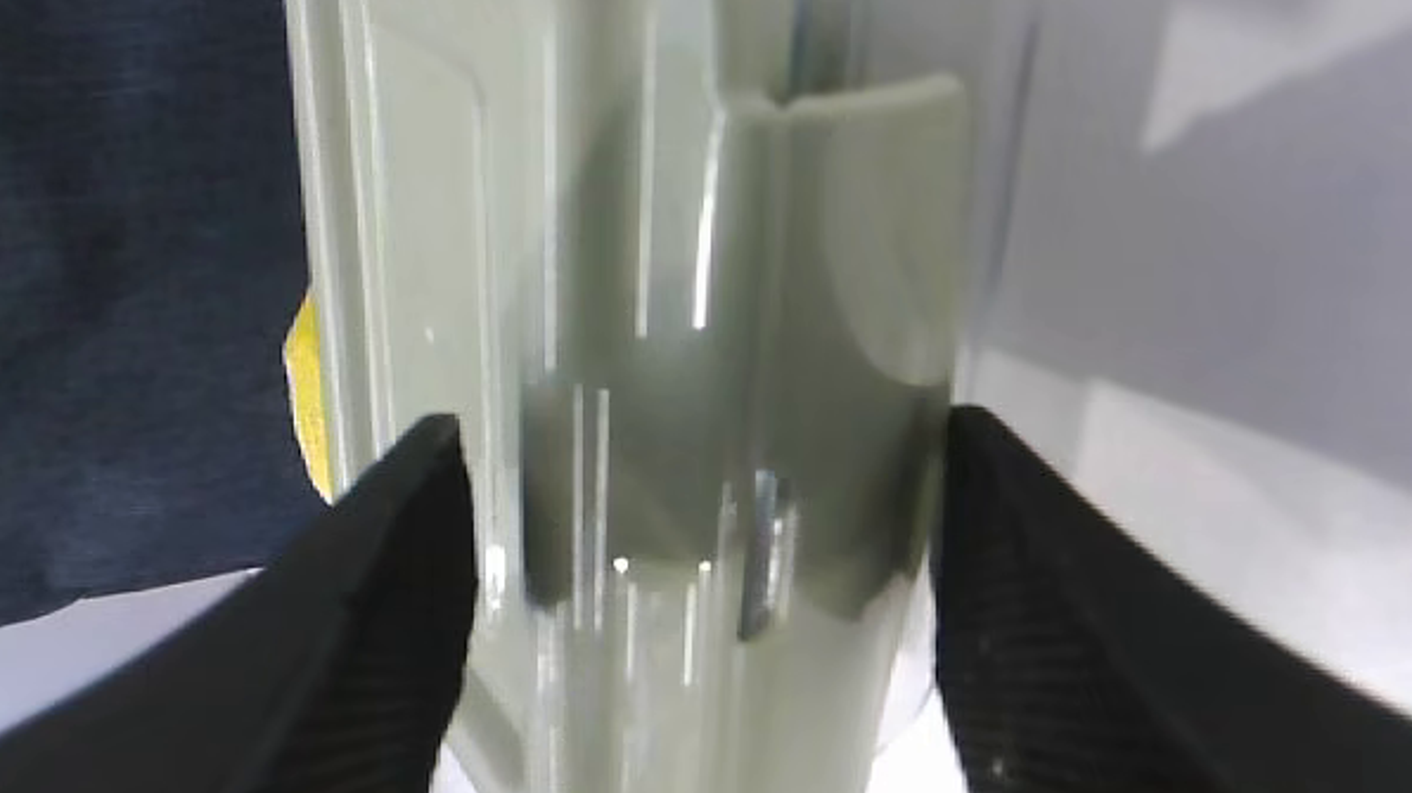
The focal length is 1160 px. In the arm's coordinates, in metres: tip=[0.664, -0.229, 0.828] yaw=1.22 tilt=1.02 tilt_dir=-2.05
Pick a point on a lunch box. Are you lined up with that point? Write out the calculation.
Lunch box: at (655, 316)
Spot straight below the gripper: (692, 489)
Error right in the picture ~ 0.010 m, after correcting for the viewing angle (in raw pixels, the point is left of the landing spot)
Error up in the picture ~ 0.025 m
Picture right, in the arm's axes = (cos(yaw), sin(yaw)) = (cos(1.22), sin(1.22)) = (0.344, 0.939)
Picture up, in the arm's axes = (-sin(yaw), cos(yaw)) = (-0.939, 0.344)
Move = error right * picture right + error up * picture up = 0.010 * (0.344, 0.939) + 0.025 * (-0.939, 0.344) = (-0.020, 0.018) m
New position = tip + move = (0.664, -0.229) + (-0.020, 0.018) = (0.644, -0.211) m
Distance to move = sqrt((-0.020)**2 + 0.018**2) = 0.027 m
Lined up (within 0.02 m)? 0.027 >= 0.02, so no
